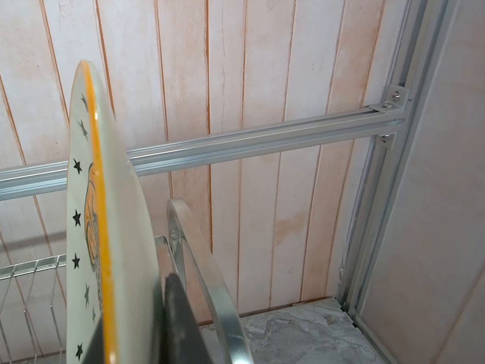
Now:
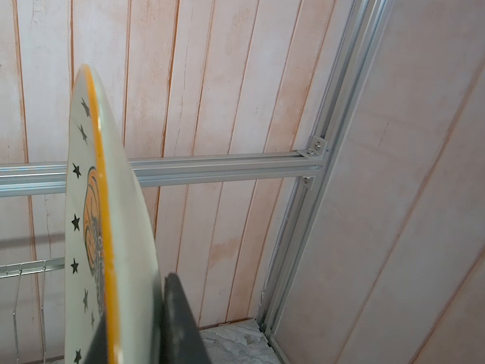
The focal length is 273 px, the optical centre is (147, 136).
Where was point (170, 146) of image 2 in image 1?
[216, 121]
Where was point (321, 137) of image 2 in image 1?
[400, 86]
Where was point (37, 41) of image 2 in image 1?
[68, 35]
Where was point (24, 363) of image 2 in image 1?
hidden
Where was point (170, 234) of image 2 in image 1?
[227, 213]
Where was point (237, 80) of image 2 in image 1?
[285, 36]
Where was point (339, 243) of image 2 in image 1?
[437, 208]
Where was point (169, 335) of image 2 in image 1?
on the gripper
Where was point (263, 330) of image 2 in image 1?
[346, 309]
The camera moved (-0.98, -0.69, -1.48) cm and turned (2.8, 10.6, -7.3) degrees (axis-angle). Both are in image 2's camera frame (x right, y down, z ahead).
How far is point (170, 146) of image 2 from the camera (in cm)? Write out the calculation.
In image 1: (216, 121)
Lens distortion: small
Corrected for the turn = (216, 121) rotated by (-2.8, -10.6, 7.3) degrees = (165, 140)
Parallax in y = 140 - 146 = -6 px, too small to triangulate
Estimated depth: about 45.1 cm
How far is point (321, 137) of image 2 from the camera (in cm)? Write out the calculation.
In image 1: (400, 86)
Lens distortion: small
Corrected for the turn = (400, 86) rotated by (-2.8, -10.6, 7.3) degrees = (321, 130)
Parallax in y = 130 - 137 = -7 px, too small to triangulate
Estimated depth: about 48.6 cm
